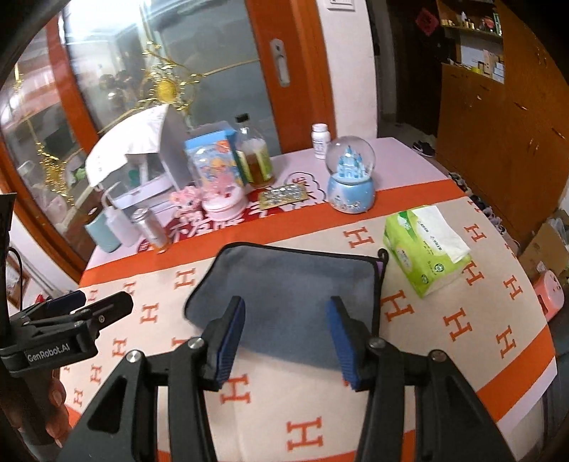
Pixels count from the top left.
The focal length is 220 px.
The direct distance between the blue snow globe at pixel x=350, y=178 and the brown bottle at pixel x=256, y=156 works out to 0.228 m.
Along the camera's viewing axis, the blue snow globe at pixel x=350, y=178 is 0.394 m out.
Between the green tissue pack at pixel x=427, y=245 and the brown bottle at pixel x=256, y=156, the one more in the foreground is the green tissue pack.
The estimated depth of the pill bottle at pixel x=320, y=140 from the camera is 0.565 m.
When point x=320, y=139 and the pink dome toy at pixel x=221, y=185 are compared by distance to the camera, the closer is the pink dome toy at pixel x=221, y=185.
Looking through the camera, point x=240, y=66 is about 0.477 m away.
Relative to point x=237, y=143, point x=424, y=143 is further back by 1.479 m.
